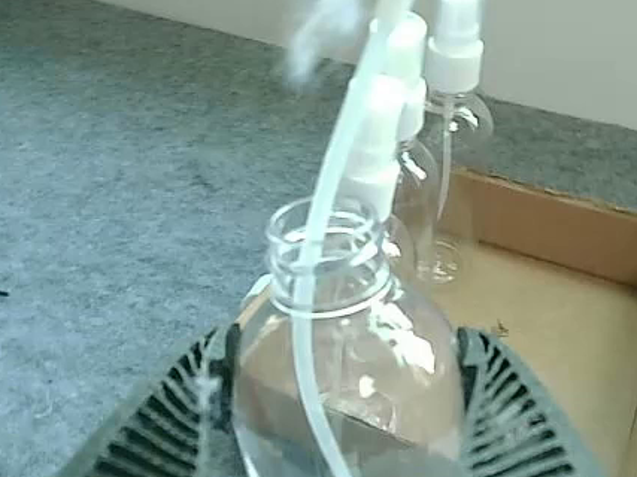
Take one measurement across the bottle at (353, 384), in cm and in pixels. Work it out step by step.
True span ~ 3.8 cm
Opposite edges: (234, 384), (460, 384)
Span in the image = 460 - 234 = 226 px
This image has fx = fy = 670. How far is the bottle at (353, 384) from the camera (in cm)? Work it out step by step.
Depth = focal length * true span / span in the image = 670 * 3.8 / 226 = 11.3 cm
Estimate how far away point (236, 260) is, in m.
0.34
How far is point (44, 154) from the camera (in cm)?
42.7
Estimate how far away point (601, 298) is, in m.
0.32
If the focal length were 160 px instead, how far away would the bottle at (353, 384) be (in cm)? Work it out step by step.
Depth = focal length * true span / span in the image = 160 * 3.8 / 226 = 2.7 cm
